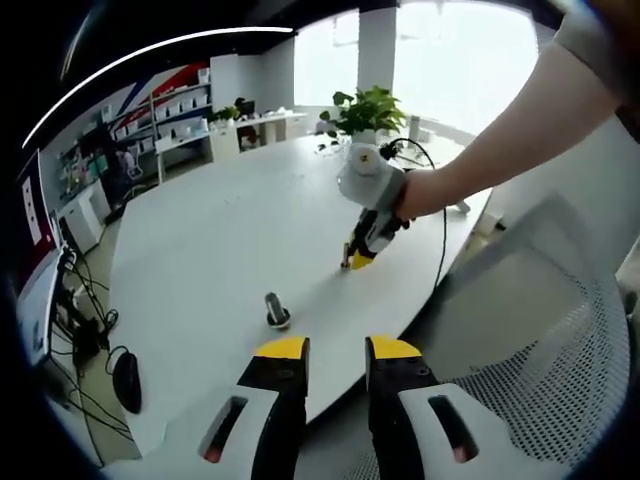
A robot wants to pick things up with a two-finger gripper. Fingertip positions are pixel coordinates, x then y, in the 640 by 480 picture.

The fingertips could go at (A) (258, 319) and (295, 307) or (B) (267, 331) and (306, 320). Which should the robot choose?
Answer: A

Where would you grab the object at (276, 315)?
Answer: [[262, 315], [289, 305]]

